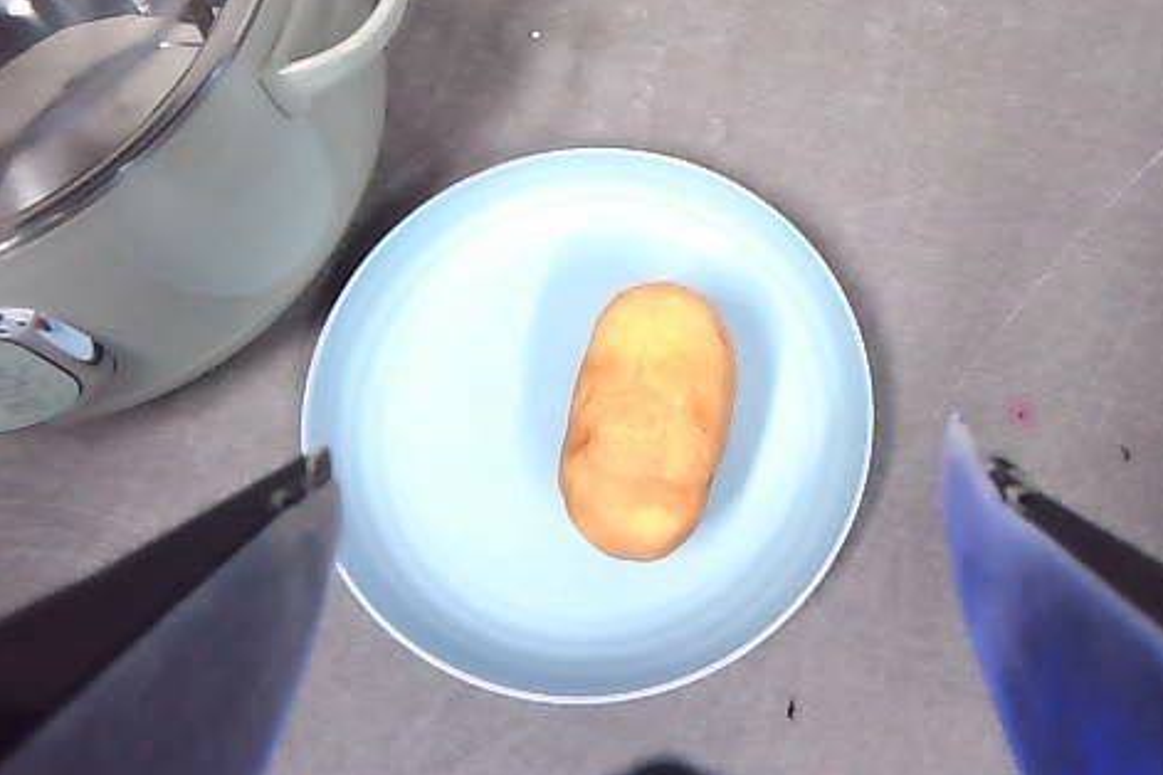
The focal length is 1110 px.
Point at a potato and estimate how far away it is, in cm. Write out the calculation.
Pixel: (658, 376)
Edges: (616, 553), (682, 287)
Apparent size = sqrt((682 - 616)^2 + (553 - 287)^2) = 274 px
True size: about 8.8 cm
Depth = focal length * true size / apparent size = 1110 * 8.8 / 274 = 35.6 cm
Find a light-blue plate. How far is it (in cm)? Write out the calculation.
Pixel: (455, 339)
Edges: (514, 160), (669, 686)
Apparent size = sqrt((669 - 514)^2 + (686 - 160)^2) = 548 px
True size: about 19.7 cm
Depth = focal length * true size / apparent size = 1110 * 19.7 / 548 = 39.9 cm
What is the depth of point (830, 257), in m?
0.43
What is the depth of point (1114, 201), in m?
0.43
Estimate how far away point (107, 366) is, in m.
0.35
